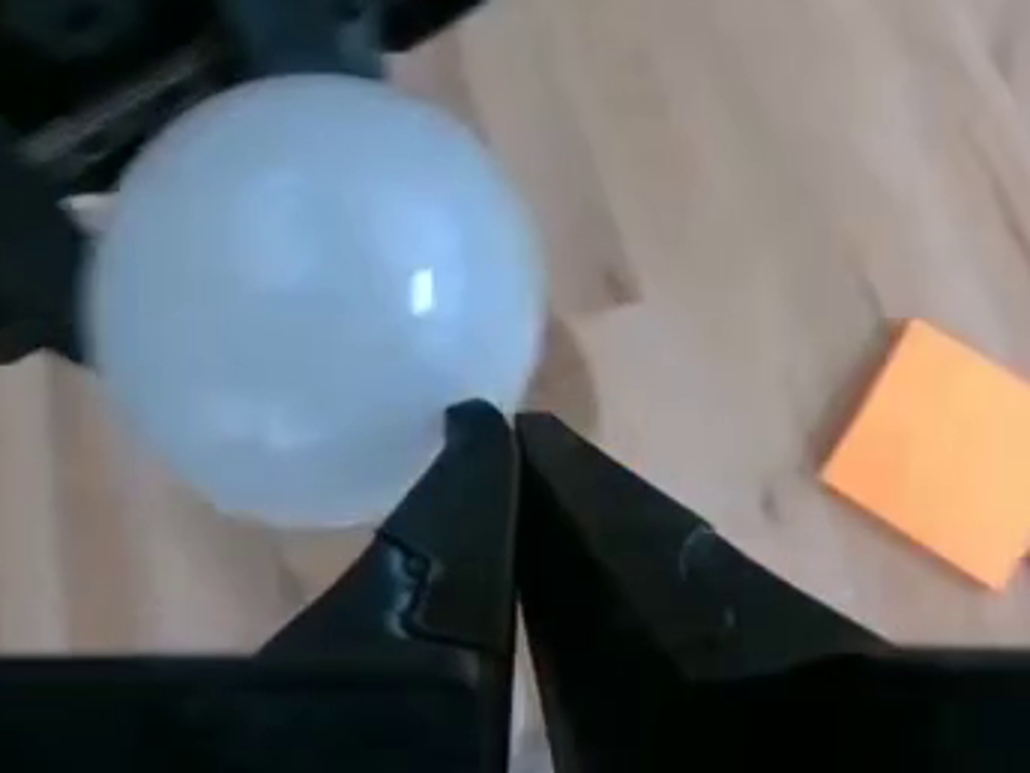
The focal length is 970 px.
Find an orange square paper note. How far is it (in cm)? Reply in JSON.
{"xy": [953, 453], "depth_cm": 37.1}
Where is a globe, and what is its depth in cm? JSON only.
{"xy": [312, 298], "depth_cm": 12.3}
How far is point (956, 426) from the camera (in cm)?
37.3
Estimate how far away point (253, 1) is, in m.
0.169
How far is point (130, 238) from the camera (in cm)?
12.6
